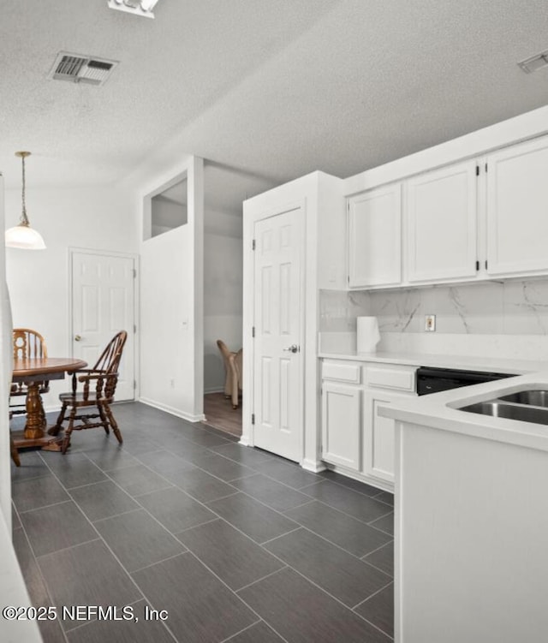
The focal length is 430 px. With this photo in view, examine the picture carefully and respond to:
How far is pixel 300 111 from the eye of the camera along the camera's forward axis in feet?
11.6

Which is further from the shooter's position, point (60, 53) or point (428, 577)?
point (60, 53)

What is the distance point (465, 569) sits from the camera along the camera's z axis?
40.8 inches

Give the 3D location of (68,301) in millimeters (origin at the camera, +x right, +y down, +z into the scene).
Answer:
(-2677, -257, 5566)

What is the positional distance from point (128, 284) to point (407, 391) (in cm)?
458

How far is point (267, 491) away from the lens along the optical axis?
2.80 m

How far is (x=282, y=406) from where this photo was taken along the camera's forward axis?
3.45 metres

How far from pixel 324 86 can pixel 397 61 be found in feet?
1.88

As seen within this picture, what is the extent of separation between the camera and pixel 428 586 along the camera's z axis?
111 centimetres

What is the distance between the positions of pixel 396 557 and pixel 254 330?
105 inches

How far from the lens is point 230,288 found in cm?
737

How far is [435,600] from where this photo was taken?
1.09 m

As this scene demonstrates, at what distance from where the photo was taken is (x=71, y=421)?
370 cm

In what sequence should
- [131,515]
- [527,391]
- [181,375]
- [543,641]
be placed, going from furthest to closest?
[181,375], [131,515], [527,391], [543,641]

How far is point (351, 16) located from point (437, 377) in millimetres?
2120

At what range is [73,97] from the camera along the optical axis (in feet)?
10.7

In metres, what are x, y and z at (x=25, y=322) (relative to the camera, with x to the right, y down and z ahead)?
(-3.07, 0.01, 5.26)

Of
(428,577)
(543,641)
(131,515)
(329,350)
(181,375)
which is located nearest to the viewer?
(543,641)

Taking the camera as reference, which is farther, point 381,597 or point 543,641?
point 381,597

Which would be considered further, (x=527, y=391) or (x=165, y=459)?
(x=165, y=459)

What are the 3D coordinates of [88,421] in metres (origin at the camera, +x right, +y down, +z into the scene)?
(-2.05, 1.11, 4.73)

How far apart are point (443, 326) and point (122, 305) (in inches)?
174

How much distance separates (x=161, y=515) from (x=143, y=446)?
4.89 feet
